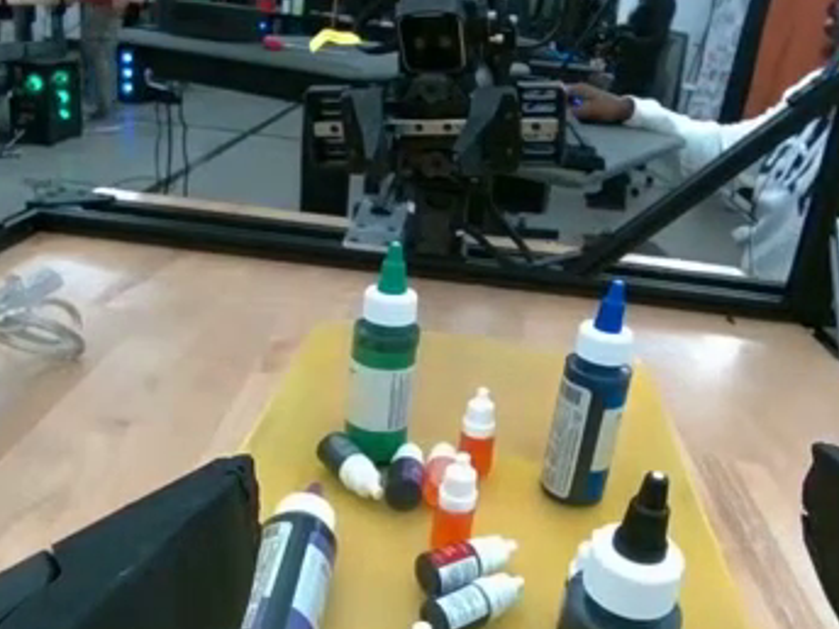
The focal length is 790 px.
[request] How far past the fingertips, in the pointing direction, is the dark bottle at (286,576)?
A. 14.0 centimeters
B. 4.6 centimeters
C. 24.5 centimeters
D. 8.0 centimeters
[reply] A
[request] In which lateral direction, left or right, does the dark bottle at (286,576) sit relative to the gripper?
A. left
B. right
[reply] A
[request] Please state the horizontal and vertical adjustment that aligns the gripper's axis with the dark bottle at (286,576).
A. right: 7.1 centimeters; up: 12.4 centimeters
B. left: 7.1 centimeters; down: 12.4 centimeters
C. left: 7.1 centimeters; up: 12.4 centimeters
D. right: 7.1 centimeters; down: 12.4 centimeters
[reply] B
